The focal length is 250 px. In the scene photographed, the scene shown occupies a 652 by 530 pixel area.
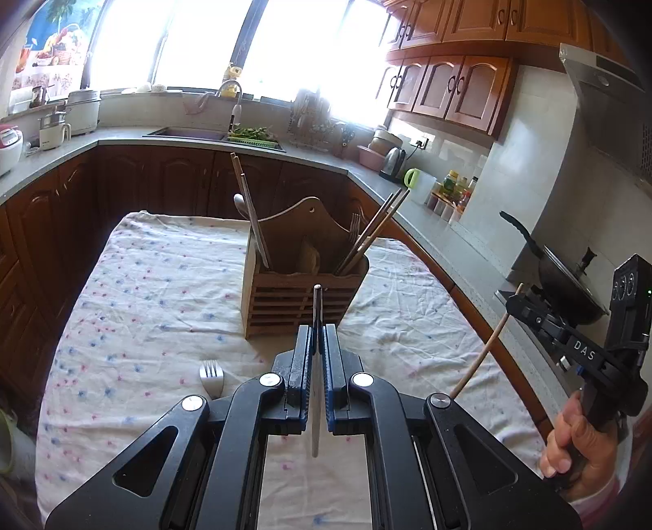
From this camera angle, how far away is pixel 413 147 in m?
1.562

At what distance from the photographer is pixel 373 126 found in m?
1.795

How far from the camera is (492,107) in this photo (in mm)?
671

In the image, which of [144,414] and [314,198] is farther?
[314,198]

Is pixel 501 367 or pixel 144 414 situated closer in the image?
pixel 144 414

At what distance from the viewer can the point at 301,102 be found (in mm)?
1363

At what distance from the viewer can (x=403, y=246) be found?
0.727 metres

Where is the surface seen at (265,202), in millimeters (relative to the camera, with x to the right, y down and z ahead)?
(-264, -353, 1325)

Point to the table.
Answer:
(155, 294)

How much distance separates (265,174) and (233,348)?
1101 millimetres

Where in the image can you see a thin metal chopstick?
(316, 367)

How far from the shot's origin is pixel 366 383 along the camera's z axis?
7.0 centimetres

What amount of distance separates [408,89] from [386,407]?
1.710 metres

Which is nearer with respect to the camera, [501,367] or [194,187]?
[501,367]

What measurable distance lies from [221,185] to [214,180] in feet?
0.154

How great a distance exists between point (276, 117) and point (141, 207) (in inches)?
40.98

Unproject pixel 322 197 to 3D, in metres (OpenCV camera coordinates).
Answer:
(0.053, -0.393, 1.374)

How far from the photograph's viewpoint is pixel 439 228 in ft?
2.981

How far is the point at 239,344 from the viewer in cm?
31.7
